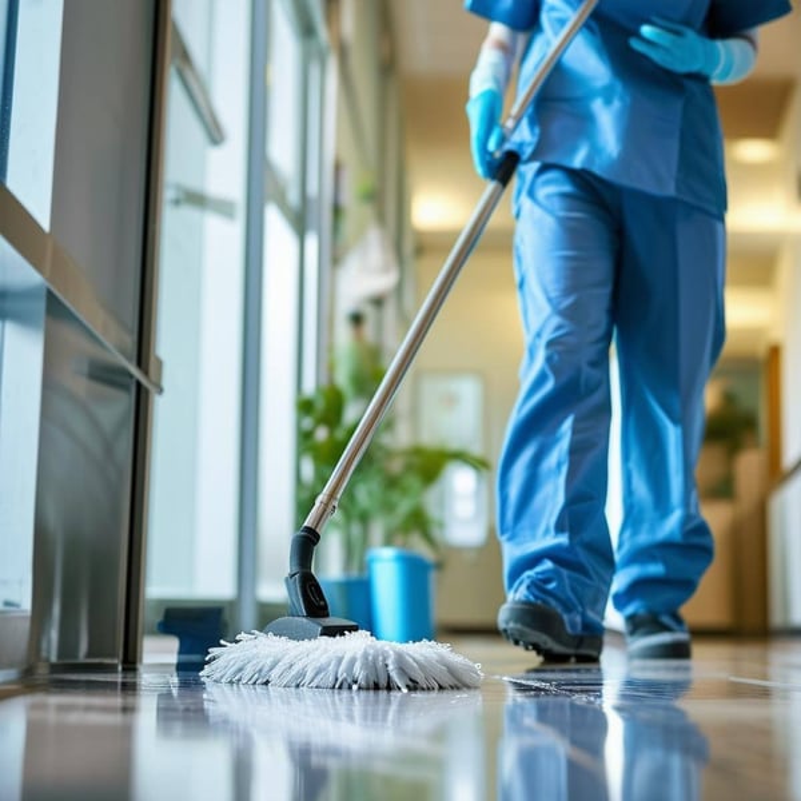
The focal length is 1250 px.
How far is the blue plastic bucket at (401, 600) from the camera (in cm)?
316.2
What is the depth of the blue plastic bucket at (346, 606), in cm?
306.6
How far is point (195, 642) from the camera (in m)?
1.458
